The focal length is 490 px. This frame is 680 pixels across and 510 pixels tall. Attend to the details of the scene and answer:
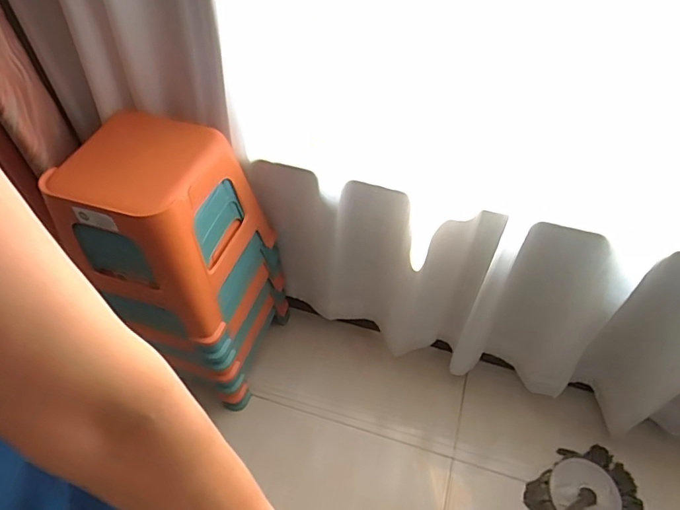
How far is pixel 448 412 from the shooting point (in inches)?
46.48

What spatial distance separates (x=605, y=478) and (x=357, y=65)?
1017 millimetres

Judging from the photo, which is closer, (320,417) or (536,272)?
(536,272)

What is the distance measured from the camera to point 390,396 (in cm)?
121.5

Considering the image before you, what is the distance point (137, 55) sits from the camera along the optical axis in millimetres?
842

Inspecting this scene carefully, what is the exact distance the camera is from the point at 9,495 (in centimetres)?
38.1

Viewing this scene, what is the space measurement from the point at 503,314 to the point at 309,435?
54.3 centimetres

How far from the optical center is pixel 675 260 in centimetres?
79.4

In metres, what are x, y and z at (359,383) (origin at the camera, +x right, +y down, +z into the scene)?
(0.049, 0.328, 1.238)

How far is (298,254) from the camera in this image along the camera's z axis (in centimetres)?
115.3

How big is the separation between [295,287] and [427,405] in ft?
1.45

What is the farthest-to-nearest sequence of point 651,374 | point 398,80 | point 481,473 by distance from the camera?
point 481,473 → point 651,374 → point 398,80

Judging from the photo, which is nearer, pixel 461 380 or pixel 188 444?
pixel 188 444

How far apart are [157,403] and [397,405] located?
1014 mm

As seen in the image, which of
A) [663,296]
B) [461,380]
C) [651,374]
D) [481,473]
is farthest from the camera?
[461,380]

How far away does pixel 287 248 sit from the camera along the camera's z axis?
3.750 feet

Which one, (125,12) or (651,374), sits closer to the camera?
(125,12)

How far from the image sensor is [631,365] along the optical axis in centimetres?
99.0

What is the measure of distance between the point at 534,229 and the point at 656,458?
660 mm

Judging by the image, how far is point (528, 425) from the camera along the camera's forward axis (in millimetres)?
1154

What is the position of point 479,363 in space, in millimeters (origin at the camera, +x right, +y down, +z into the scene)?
(359, 278, 1248)

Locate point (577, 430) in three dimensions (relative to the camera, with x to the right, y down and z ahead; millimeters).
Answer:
(552, 407, 1126)

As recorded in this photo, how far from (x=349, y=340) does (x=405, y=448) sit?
0.993ft
